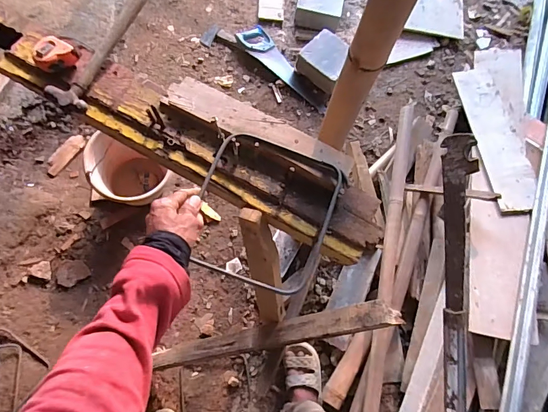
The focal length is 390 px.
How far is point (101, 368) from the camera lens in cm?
35.0

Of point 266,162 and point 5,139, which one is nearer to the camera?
point 266,162

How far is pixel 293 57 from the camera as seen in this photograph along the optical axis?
184.0cm

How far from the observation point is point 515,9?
2.10 m

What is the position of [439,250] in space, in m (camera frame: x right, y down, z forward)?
(0.593, 0.159, 1.391)

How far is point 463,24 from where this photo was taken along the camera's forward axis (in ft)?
6.58

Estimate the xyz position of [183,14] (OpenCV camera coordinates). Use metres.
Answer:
(-0.439, -0.921, 1.869)

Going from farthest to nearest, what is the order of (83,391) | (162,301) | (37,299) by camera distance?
(37,299) > (162,301) > (83,391)

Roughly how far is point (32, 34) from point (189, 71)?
107.6cm

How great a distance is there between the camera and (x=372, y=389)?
1.16m

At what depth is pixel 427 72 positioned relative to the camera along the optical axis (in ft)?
6.08

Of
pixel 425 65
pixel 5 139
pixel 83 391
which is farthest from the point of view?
pixel 425 65

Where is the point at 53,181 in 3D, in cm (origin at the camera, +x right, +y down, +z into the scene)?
(-85.8, -9.3, 150.6)

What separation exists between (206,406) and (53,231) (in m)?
0.82

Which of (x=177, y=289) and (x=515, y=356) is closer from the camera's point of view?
(x=177, y=289)

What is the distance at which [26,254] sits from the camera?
1.38 m

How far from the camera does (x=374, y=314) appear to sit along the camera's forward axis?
0.88 meters

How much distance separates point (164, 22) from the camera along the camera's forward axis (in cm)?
183.4

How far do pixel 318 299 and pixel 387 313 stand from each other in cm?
53.2

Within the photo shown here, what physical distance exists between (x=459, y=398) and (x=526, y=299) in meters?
0.85

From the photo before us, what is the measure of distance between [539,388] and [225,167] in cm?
119.4

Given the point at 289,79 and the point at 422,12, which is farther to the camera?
the point at 422,12

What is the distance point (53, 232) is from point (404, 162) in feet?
4.36
